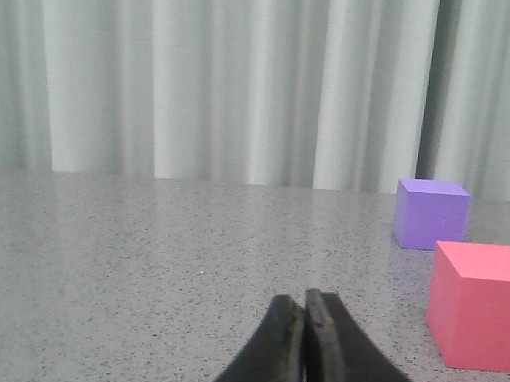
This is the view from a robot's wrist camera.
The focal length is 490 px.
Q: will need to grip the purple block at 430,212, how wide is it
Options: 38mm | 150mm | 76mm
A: 76mm
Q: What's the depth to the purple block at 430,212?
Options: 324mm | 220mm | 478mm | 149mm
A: 478mm
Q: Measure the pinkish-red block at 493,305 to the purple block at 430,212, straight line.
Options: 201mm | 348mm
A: 201mm
